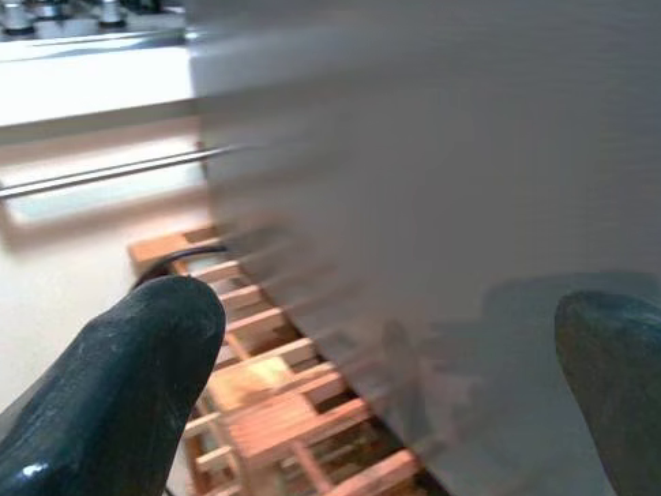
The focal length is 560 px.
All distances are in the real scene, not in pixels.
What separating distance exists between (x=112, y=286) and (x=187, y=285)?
477mm

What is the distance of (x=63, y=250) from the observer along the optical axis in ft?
1.62

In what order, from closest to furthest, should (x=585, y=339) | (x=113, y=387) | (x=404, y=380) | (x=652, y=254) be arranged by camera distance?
(x=113, y=387) < (x=585, y=339) < (x=652, y=254) < (x=404, y=380)

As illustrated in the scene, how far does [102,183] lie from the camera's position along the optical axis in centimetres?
48.6

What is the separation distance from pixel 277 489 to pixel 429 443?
11.1 centimetres

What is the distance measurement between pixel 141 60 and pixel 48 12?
0.470 feet

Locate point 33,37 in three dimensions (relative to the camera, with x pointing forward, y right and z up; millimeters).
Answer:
(467, -249, 176)

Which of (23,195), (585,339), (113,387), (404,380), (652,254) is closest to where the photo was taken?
(113,387)

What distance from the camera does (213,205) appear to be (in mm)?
513

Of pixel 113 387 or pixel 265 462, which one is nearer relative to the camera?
pixel 113 387

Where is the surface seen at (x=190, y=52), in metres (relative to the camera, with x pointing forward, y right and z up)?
(0.442, -0.112, 0.155)

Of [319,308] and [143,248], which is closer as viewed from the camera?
[319,308]

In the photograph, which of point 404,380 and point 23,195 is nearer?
point 404,380

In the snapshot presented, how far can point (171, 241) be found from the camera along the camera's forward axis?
0.52 metres

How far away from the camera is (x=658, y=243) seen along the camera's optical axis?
0.15 metres

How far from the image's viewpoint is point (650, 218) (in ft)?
0.50

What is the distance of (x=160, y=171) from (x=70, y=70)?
0.361ft

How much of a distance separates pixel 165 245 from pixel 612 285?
1.392ft

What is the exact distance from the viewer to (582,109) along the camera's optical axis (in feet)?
0.52

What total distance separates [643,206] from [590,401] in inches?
3.30

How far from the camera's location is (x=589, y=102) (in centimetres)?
15.5

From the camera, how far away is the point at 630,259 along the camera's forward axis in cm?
16.0

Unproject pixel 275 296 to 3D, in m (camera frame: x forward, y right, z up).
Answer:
(0.441, -0.044, -0.039)
